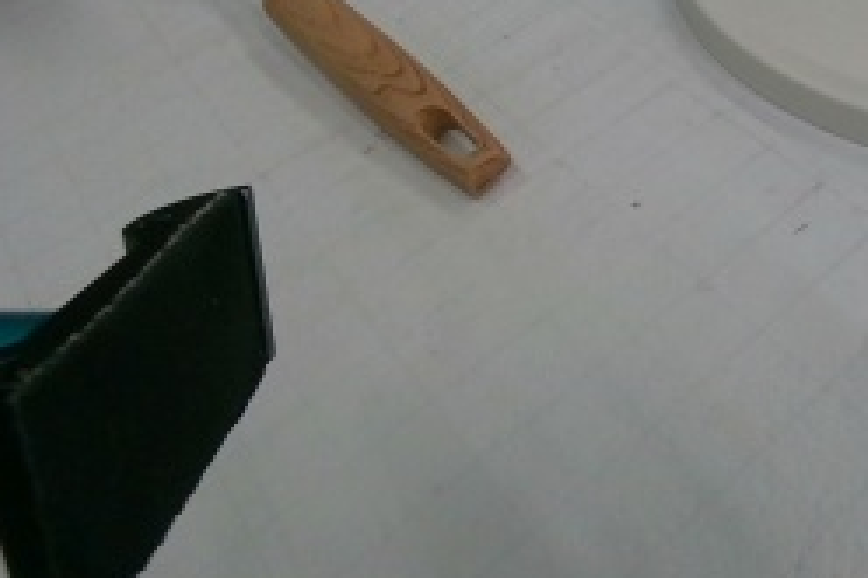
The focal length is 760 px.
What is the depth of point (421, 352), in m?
0.19
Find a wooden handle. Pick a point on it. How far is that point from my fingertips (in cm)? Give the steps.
Where the fingertips would meet: at (604, 225), depth ≈ 11.2 cm
Wooden handle: at (348, 47), depth ≈ 24.3 cm
Forward = object depth - fingertip depth = 24.3 - 11.2 = 13.1 cm
Right of the fingertips ≈ -7.1 cm
Down from the fingertips ≈ -4.9 cm
Straight-line distance = √(forward² + right² + down²) = √(13.1² + (-7.1)² + (-4.9)²) = 15.7 cm
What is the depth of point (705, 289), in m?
0.19
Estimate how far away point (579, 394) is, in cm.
17.8
